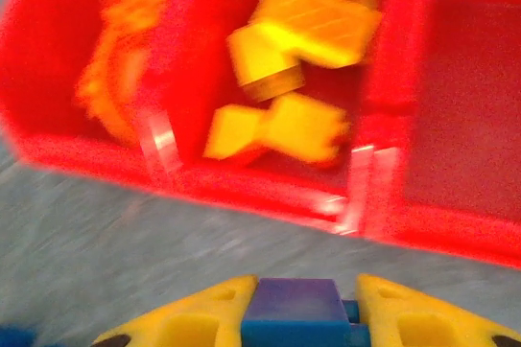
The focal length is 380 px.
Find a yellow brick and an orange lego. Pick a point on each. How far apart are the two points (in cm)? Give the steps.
Yellow brick: at (233, 132), depth ≈ 22.6 cm
Orange lego: at (303, 127), depth ≈ 22.0 cm
Offset in the image plane ≈ 4.2 cm
Depth offset = 22.6 - 22.0 = 0.6 cm
Distance = √(offset in the image plane² + depth offset²) = √(4.2² + 0.6²) = 4.2 cm
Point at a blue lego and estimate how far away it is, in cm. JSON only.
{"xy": [297, 329], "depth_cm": 6.5}
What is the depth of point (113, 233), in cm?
26.6
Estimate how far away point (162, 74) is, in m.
0.19
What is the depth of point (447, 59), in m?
0.24
